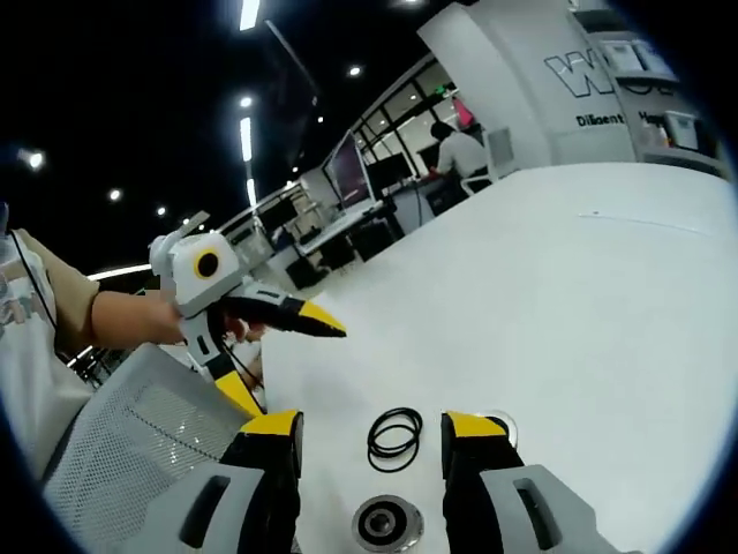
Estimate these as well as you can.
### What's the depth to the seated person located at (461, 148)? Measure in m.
roughly 1.60 metres

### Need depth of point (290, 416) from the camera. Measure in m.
roughly 0.10 metres

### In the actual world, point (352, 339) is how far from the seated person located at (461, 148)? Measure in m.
roughly 1.92 metres

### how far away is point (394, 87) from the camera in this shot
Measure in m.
roughly 2.55 metres

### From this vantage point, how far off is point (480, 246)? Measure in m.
roughly 0.40 metres

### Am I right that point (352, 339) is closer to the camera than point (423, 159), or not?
yep

